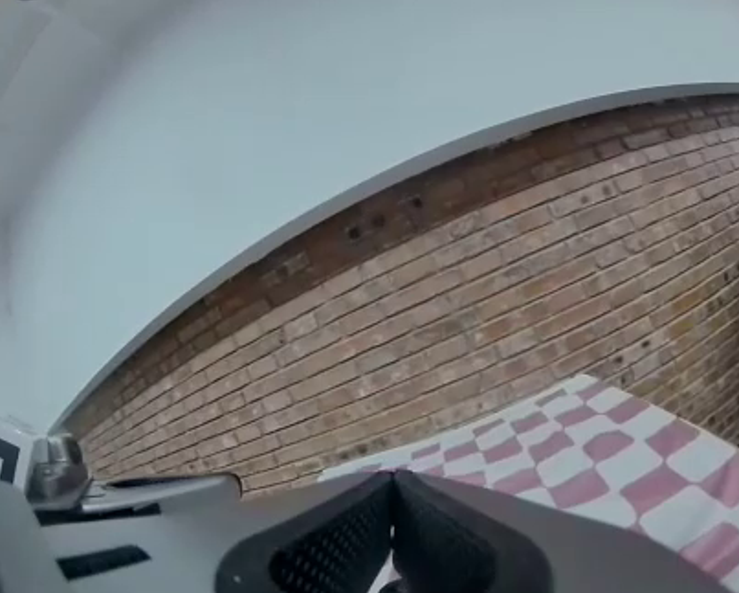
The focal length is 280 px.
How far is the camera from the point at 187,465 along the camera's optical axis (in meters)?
0.914

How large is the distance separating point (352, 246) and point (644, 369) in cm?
94.2

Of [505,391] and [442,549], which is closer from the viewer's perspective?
[442,549]

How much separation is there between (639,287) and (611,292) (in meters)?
0.102

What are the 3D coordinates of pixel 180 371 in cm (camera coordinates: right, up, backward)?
(-71.5, -26.0, -92.3)

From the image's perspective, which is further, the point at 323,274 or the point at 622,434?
the point at 323,274

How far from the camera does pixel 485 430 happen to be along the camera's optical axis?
594mm

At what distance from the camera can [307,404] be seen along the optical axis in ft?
2.614

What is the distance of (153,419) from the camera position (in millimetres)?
964

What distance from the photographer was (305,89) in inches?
27.52

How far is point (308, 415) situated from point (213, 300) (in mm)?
501

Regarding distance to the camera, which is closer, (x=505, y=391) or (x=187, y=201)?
(x=505, y=391)

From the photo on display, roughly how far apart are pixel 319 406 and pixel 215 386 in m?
0.403

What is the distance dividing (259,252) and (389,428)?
61.9cm

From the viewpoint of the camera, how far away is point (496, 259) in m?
0.696

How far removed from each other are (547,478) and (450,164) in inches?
30.89

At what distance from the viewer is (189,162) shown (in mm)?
773

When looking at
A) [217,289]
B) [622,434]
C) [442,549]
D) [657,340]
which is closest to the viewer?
[442,549]

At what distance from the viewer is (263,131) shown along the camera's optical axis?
0.719m

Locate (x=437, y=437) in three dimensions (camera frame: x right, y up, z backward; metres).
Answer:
(0.184, -0.388, -0.683)

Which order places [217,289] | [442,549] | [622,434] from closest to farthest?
[442,549] → [622,434] → [217,289]

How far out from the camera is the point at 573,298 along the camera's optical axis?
64.0 centimetres

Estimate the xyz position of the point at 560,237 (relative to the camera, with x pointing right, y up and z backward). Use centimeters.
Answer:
(51.5, 17.6, -65.8)
